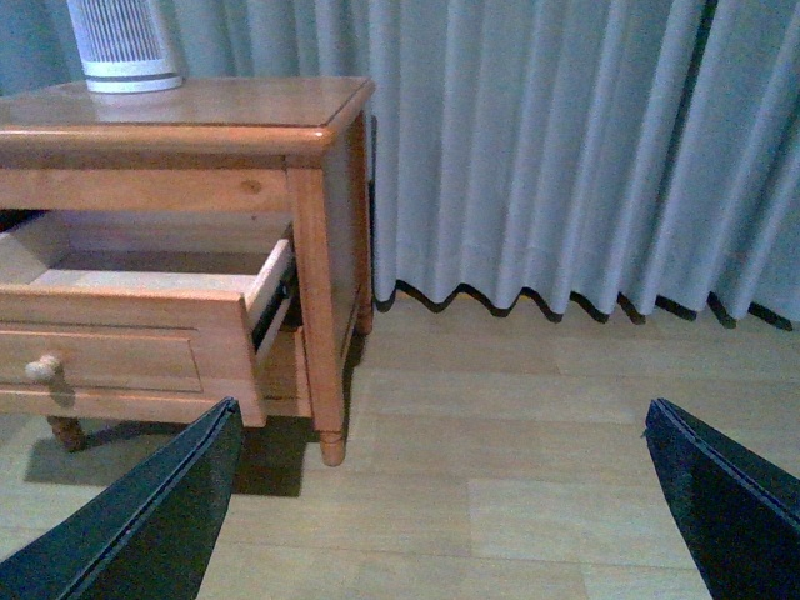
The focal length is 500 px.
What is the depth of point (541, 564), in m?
0.631
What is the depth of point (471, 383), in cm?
94.3
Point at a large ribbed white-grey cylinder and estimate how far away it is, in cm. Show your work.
Pixel: (123, 44)
Opposite edges: (78, 54), (168, 33)
Size in pixels = √((168 - 78)² + (54 - 33)²) = 92 px
Actual size ≈ 11.7 cm
Distance = focal length · actual size / size in pixels = 500 · 11.7 / 92 = 63.6 cm
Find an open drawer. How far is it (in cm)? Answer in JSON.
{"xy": [125, 356], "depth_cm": 42.5}
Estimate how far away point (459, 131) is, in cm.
92.6
